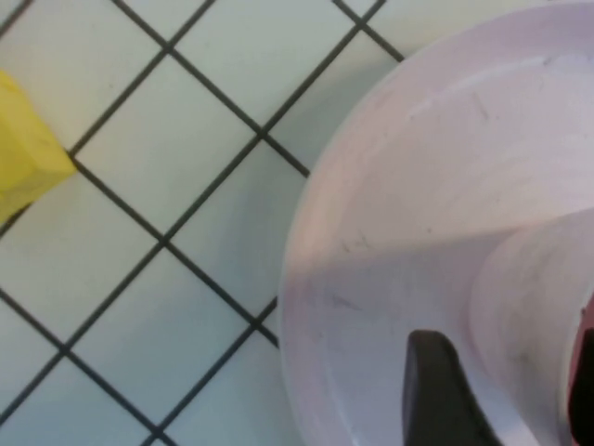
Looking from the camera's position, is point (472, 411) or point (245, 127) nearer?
point (472, 411)

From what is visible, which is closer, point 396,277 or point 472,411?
point 472,411

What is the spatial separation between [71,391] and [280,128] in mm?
122

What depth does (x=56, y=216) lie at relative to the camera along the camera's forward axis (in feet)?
0.66

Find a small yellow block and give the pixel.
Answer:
(23, 153)

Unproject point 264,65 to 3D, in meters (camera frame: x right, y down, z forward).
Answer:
(-0.013, -0.059, 0.204)

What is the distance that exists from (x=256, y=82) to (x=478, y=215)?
9.2 cm

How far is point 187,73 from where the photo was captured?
204 mm

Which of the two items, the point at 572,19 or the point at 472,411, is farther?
the point at 572,19

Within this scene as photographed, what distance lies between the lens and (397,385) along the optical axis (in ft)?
0.65

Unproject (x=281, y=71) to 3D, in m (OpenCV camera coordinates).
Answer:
(-0.006, -0.057, 0.204)

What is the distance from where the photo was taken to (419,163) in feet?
0.65

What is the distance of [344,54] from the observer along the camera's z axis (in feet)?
0.67

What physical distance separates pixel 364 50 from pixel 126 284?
120 millimetres

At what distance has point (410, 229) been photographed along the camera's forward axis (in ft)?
0.65

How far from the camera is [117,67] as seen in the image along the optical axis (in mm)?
203

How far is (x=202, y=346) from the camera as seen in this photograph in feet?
0.67
